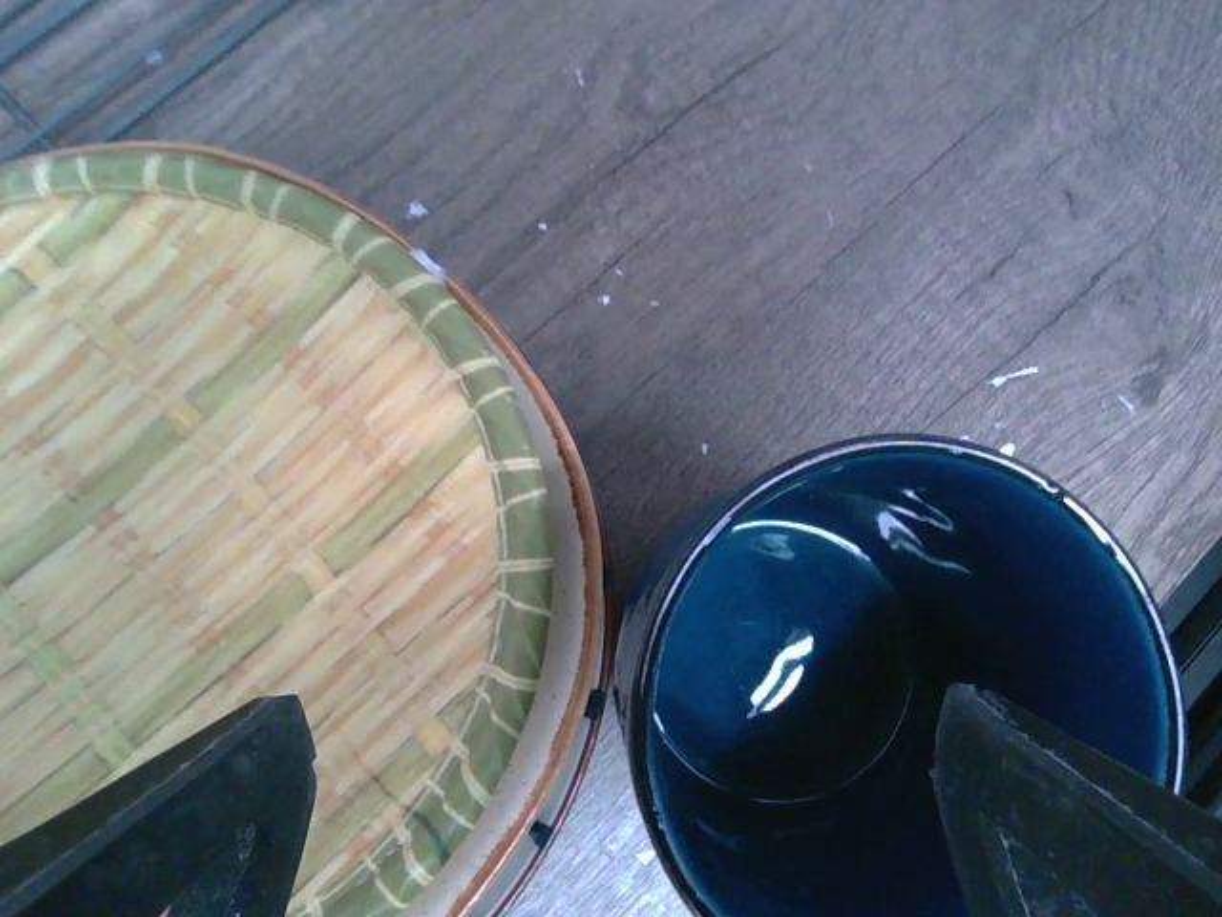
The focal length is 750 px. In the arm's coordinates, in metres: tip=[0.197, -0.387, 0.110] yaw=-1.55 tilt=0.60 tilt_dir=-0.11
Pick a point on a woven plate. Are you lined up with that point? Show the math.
Woven plate: at (277, 486)
Going straight down, the gripper lands at: (596, 675)
Error right in the image: about -0.070 m
Error up in the image: about 0.041 m
Image right, in the arm's axes = (cos(yaw), sin(yaw)) = (cos(-1.55), sin(-1.55)) = (0.021, -1.000)
Image up, in the arm's axes = (-sin(yaw), cos(yaw)) = (1.000, 0.021)
Move = error right * image right + error up * image up = -0.070 * (0.021, -1.000) + 0.041 * (1.000, 0.021) = (0.040, 0.071) m
New position = tip + move = (0.197, -0.387) + (0.040, 0.071) = (0.237, -0.316) m
Distance to move = sqrt(0.040^2 + 0.071^2) = 0.081 m
Lined up (within 0.02 m)? 0.081 >= 0.02, so no
